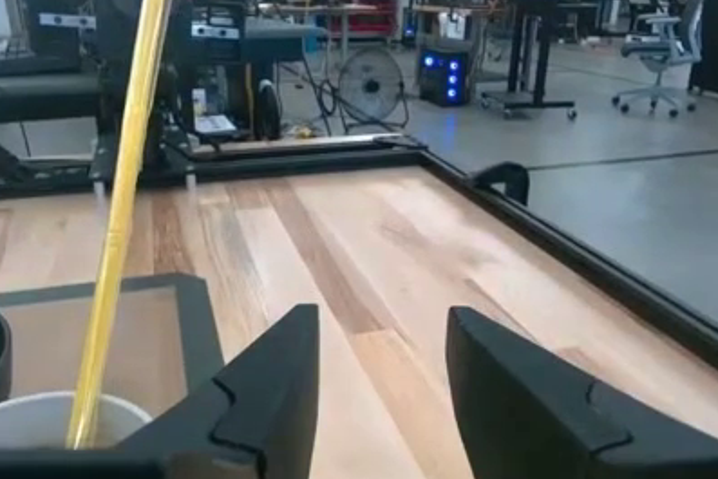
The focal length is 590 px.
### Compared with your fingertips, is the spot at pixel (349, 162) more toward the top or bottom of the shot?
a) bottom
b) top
b)

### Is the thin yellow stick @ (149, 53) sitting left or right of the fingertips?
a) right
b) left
b)

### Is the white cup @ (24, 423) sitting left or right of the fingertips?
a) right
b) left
b)

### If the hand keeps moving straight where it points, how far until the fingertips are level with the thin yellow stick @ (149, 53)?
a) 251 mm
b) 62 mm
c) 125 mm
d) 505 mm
c)

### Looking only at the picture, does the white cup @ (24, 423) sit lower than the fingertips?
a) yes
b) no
a)

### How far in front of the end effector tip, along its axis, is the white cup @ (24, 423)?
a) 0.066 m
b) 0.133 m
a)

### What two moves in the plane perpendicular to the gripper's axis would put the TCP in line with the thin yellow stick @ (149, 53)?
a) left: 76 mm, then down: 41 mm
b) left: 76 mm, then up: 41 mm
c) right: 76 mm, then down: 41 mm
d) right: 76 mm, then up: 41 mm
b)

